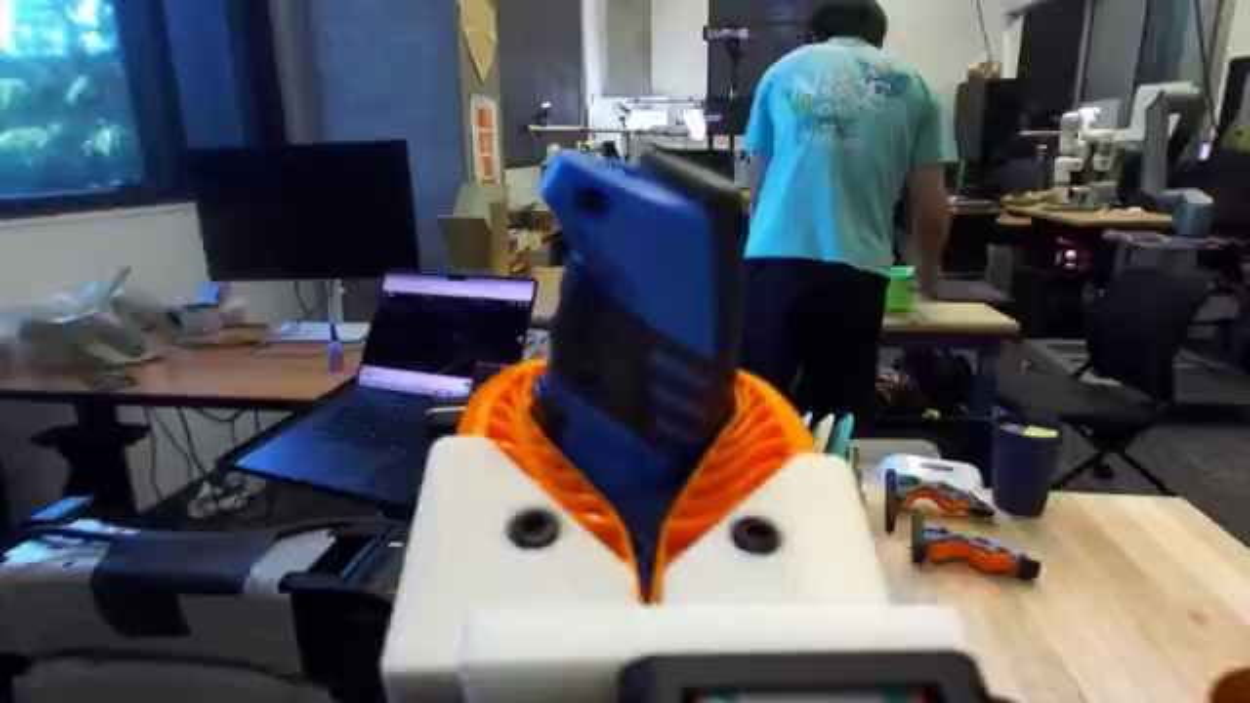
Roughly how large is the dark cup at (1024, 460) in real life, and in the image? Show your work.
Actual size ≈ 10.3 cm
Opposite edges: (1019, 514), (1028, 424)
Size in the image = sqrt((1028 - 1019)^2 + (514 - 424)^2) = 90 px
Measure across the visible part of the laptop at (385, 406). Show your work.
Actual size ≈ 38.0 cm
Opposite edges: (317, 484), (499, 278)
Size in the image = sqrt((499 - 317)^2 + (484 - 278)^2) = 275 px
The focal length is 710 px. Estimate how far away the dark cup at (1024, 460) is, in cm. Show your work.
Depth = focal length * actual size / size in the image = 710 * 10.3 / 90 = 81.3 cm
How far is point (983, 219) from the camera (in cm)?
531.4
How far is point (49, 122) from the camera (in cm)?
232.9
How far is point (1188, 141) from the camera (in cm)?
417.0
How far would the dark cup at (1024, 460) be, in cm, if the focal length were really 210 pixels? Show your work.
Depth = focal length * actual size / size in the image = 210 * 10.3 / 90 = 24.0 cm
